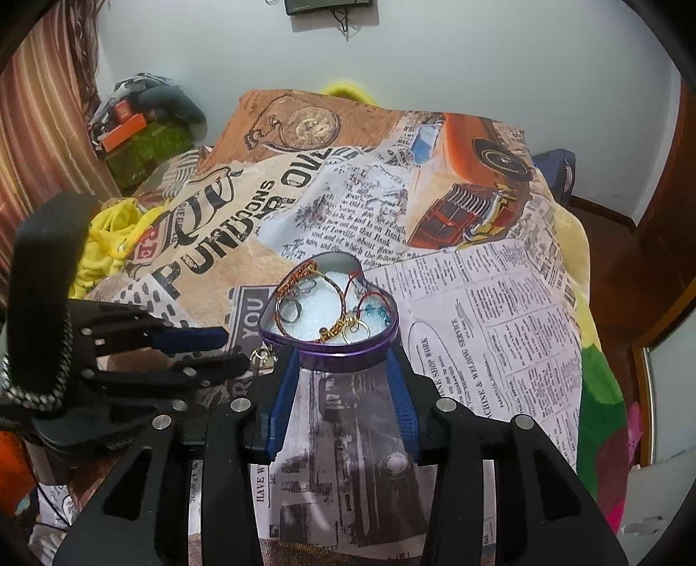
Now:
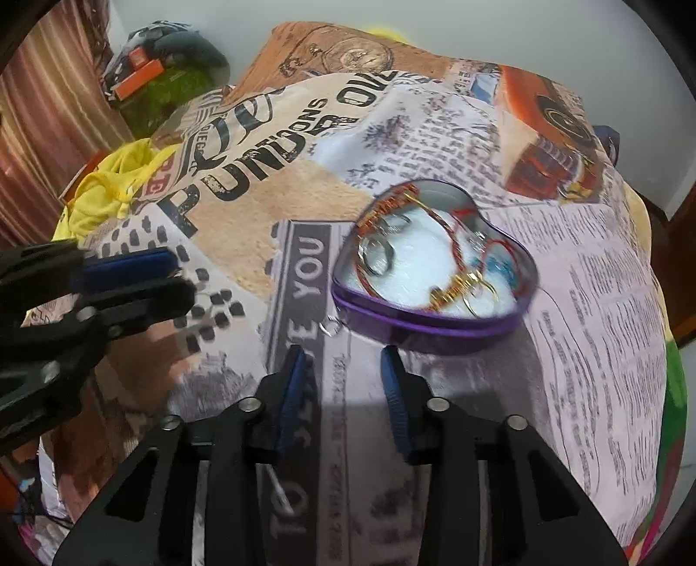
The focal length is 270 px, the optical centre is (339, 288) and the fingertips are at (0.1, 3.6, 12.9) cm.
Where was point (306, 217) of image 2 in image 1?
[252, 283]
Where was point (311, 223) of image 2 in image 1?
[256, 288]
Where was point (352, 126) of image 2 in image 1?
[289, 207]
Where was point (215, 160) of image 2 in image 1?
[191, 237]
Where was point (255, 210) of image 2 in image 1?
[218, 280]
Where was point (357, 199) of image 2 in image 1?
[289, 268]
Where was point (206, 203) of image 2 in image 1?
[185, 276]
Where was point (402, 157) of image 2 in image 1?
[324, 231]
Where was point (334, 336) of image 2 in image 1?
[265, 360]
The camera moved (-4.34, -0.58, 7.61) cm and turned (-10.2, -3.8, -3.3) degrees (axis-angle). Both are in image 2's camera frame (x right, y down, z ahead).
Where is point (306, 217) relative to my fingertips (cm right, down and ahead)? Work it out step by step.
Same point in image 1: (252, 283)
Lens distortion: too large to triangulate
Estimated depth ≈ 17.7 cm
Right of the camera ≈ -2.2 cm
Down from the camera ≈ -4.8 cm
Offset = (right, down, depth) − fingertips = (-2.2, -4.8, 17.7) − (0.1, 3.6, 12.9) = (-2.3, -8.4, 4.8) cm
Would closing now pinch that exact spot? no
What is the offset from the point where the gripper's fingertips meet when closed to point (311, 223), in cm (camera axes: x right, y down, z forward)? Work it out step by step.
Same point in image 1: (256, 288)
Lens distortion: too large to triangulate
Estimated depth ≈ 17.5 cm
Right of the camera = (x − centre x) × depth ÷ focal length = (311 − 339) × 17.5 ÷ 270 = -1.8 cm
Down from the camera = (y − centre y) × depth ÷ focal length = (223 − 288) × 17.5 ÷ 270 = -4.2 cm
Offset = (right, down, depth) − fingertips = (-1.8, -4.2, 17.5) − (0.1, 3.6, 12.9) = (-1.9, -7.8, 4.6) cm
Would closing now pinch that exact spot? no
